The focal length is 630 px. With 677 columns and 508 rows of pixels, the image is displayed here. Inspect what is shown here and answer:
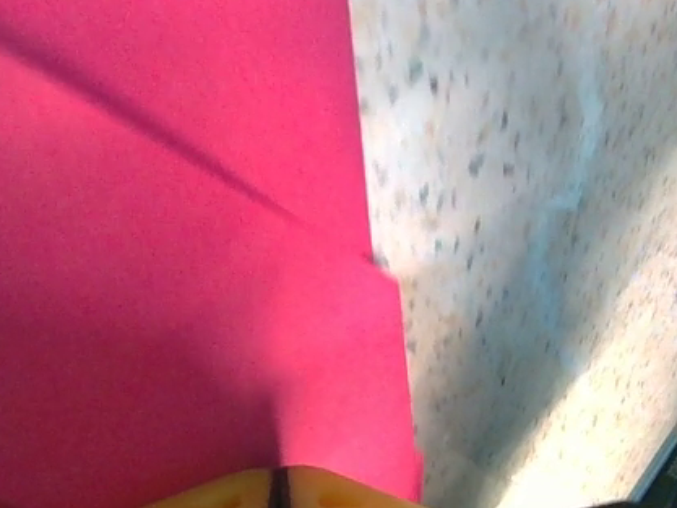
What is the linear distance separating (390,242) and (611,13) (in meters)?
0.075

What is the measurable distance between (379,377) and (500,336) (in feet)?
0.155

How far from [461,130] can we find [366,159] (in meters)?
0.024

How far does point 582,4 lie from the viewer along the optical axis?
123mm

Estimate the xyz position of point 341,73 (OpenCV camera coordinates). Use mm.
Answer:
(0, -22, 77)

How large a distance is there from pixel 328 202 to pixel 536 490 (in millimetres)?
157

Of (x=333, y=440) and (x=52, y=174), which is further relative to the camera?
(x=333, y=440)

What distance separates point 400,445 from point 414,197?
48mm

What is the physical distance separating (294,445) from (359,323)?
2.0 centimetres

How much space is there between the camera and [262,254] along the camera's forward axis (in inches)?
2.90

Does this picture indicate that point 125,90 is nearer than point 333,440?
Yes

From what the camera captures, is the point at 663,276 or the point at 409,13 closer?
the point at 409,13

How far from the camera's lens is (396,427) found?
11.5cm

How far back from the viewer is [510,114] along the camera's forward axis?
4.52 inches

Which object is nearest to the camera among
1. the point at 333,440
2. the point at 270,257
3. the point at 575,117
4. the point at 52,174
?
the point at 52,174

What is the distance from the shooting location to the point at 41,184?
0.051m

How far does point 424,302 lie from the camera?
0.112m

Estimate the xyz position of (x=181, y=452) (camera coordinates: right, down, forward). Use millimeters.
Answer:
(-19, 24, 74)

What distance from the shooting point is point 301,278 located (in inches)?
3.17

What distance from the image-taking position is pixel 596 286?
181 millimetres

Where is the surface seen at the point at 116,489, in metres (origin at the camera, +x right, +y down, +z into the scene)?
(-0.025, 0.026, 0.068)

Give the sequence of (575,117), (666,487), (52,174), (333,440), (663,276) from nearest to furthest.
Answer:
(52,174)
(333,440)
(575,117)
(663,276)
(666,487)

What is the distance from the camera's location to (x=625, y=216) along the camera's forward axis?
0.181 m
